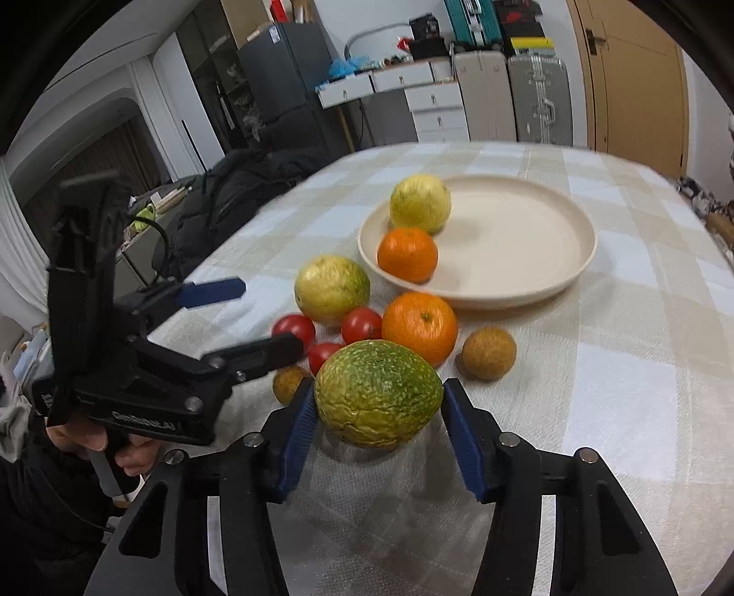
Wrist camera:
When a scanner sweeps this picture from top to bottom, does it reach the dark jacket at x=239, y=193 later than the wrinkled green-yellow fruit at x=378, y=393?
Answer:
no
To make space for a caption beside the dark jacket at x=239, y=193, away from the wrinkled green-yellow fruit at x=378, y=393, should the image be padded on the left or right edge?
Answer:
left
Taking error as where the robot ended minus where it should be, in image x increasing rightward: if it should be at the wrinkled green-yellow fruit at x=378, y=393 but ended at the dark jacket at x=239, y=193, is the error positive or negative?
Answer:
negative
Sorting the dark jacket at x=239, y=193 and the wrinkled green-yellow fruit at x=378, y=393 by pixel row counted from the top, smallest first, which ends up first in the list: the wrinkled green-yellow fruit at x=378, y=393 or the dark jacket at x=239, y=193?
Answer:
the dark jacket
